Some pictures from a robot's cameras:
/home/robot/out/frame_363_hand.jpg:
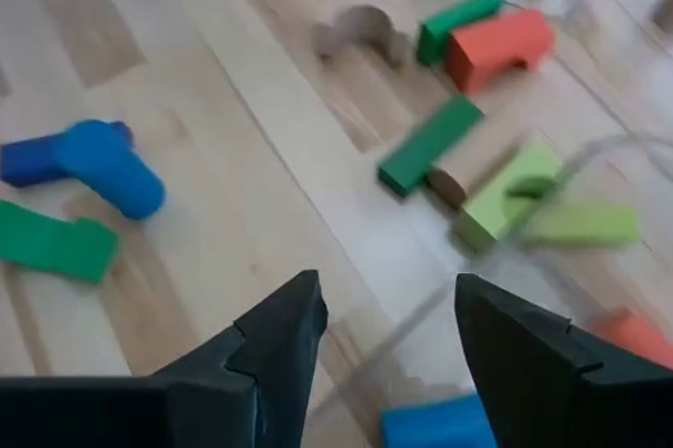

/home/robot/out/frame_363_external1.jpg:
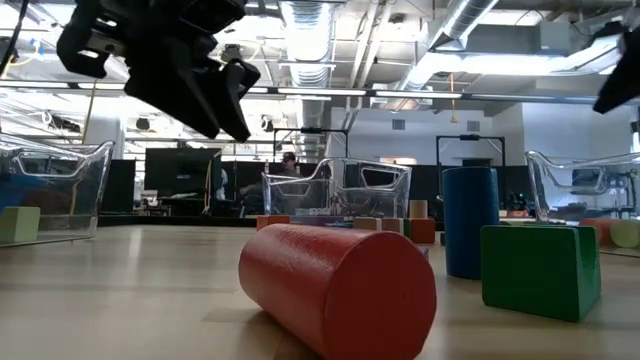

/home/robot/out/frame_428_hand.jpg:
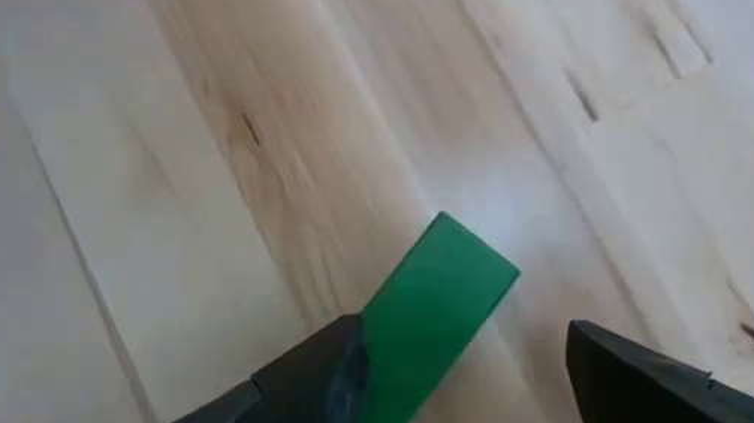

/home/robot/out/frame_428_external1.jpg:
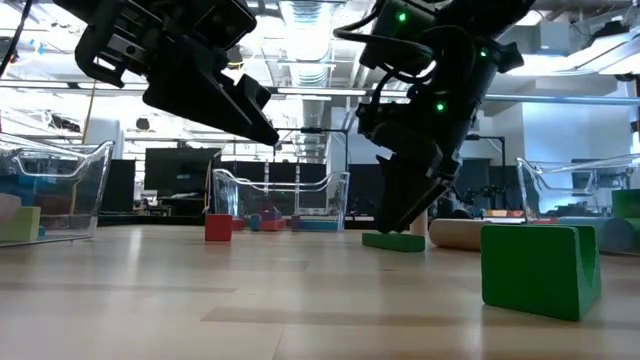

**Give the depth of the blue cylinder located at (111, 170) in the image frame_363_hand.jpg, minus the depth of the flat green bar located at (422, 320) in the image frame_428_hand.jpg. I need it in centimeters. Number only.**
9.8

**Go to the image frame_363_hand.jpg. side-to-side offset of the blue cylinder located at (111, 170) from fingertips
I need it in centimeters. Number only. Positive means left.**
13.0

